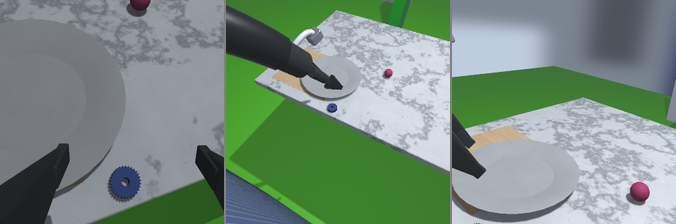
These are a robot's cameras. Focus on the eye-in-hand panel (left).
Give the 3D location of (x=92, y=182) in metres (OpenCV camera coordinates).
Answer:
(-0.024, 0.088, 0.263)

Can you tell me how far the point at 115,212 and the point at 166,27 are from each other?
30.9 cm

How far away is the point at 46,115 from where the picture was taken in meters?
0.287

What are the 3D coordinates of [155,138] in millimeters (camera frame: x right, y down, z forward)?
(61, 37, 290)

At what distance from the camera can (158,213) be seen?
3.644 ft

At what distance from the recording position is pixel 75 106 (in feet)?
0.967

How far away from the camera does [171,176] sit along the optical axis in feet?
0.892

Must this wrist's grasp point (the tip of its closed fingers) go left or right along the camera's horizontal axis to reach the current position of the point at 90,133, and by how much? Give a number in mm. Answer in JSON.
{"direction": "left", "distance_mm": 42}

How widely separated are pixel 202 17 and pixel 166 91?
0.181 m

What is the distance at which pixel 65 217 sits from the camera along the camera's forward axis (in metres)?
0.246

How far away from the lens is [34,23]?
1.075 feet

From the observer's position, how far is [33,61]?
31.8 cm

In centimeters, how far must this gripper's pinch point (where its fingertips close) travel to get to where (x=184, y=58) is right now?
25.8

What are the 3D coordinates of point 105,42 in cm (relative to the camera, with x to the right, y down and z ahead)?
(-1.1, -11.4, 34.6)

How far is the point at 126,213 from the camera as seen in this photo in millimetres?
1101

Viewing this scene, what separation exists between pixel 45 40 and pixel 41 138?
15.4 centimetres

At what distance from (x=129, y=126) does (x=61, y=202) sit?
12.9 cm

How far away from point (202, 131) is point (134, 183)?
0.128m

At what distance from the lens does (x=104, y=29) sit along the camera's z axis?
35.6 centimetres

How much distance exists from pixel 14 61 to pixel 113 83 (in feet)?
0.492

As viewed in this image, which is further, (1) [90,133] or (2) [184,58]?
(2) [184,58]
